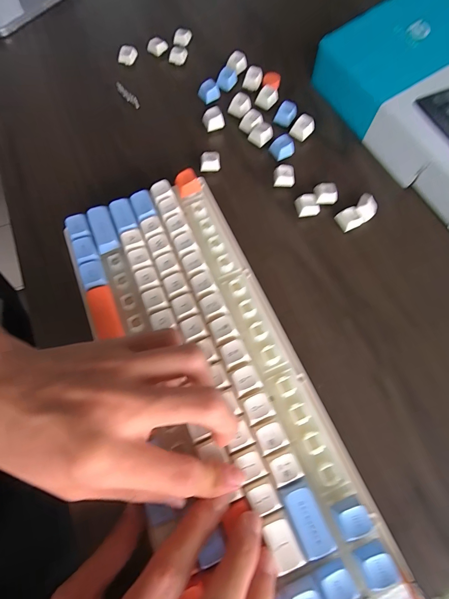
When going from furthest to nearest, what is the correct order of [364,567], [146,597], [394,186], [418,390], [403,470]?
[394,186], [418,390], [403,470], [364,567], [146,597]

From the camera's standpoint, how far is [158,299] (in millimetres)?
236

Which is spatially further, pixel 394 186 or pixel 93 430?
pixel 394 186

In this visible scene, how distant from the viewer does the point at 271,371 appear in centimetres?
22.1

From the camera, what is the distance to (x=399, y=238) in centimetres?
29.9

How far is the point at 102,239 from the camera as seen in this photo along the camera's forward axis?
10.04 inches

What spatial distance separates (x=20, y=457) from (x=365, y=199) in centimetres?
31.3

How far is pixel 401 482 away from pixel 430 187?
252 mm

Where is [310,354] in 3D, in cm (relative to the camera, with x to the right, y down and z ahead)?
(6.7, 4.3, 24.6)

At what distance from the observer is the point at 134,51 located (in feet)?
1.243

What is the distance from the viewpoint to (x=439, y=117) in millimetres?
288

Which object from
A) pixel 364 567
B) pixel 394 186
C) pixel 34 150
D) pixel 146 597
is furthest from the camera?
pixel 34 150

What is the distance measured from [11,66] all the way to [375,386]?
117.9 centimetres

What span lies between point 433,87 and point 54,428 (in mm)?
404

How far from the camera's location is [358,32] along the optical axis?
0.332 metres

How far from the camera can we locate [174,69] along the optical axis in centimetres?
39.3

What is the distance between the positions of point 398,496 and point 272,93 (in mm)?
383

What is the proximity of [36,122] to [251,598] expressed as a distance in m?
0.795

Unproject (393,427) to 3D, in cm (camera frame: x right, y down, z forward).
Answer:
(12.1, 9.1, 22.5)

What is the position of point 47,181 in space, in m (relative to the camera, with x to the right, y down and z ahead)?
(-0.417, -0.279, 0.744)

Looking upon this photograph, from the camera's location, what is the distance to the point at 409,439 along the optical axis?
8.72 inches

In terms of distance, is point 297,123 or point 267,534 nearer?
point 267,534

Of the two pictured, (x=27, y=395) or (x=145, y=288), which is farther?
(x=145, y=288)
